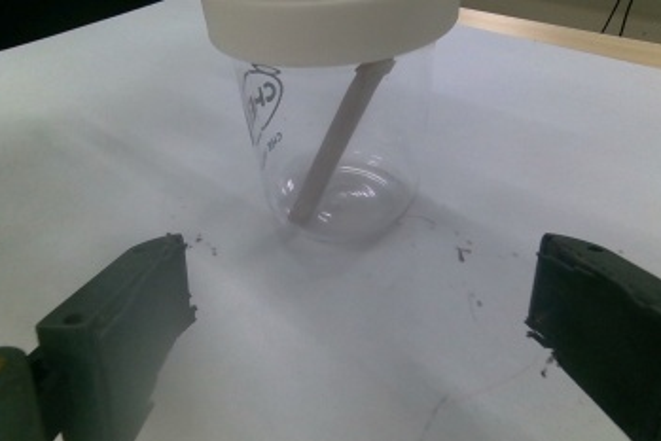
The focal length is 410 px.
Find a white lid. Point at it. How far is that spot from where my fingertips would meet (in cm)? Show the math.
Where the fingertips would meet: at (355, 250), depth ≈ 11.2 cm
White lid: at (271, 33), depth ≈ 10.7 cm
Ahead = object depth − fingertip depth = 10.7 − 11.2 = -0.5 cm
Right of the fingertips ≈ -2.2 cm
Down from the fingertips ≈ -5.7 cm
Total distance = √(ahead² + right² + down²) = √((-0.5)² + (-2.2)² + (-5.7)²) = 6.1 cm
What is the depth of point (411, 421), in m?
0.13
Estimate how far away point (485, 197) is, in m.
0.20
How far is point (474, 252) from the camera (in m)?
0.17
